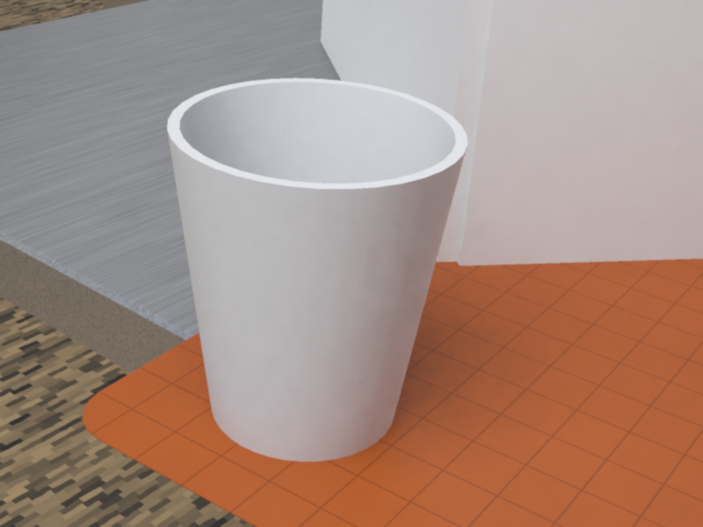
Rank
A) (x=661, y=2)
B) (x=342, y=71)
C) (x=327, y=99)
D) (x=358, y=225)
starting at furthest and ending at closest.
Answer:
1. (x=342, y=71)
2. (x=661, y=2)
3. (x=327, y=99)
4. (x=358, y=225)

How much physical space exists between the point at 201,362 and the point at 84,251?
85 millimetres

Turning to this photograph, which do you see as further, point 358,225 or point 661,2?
point 661,2

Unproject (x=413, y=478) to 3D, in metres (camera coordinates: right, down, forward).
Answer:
(0.017, 0.058, 0.295)

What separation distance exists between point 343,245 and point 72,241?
0.177 meters

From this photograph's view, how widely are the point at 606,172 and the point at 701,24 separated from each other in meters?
0.060

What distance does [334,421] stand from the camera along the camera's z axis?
0.955 ft

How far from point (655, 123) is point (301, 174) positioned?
0.471ft

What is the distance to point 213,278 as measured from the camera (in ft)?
0.902

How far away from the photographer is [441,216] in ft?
0.899

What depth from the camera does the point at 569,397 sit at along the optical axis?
33.4cm

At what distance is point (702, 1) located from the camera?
1.221ft

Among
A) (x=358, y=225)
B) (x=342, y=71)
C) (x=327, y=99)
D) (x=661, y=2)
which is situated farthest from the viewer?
(x=342, y=71)

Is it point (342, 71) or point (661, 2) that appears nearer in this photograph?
point (661, 2)

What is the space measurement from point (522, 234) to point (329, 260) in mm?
160

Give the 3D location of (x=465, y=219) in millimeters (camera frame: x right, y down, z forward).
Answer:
(41, -16, 396)

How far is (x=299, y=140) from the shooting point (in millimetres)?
317

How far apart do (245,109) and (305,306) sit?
0.229 feet

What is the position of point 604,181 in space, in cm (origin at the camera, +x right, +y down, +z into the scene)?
(9.2, -3.0, 39.9)

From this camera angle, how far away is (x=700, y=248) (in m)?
0.421

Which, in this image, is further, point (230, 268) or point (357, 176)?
point (357, 176)

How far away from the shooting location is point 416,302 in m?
0.285

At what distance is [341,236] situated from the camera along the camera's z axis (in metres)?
0.256
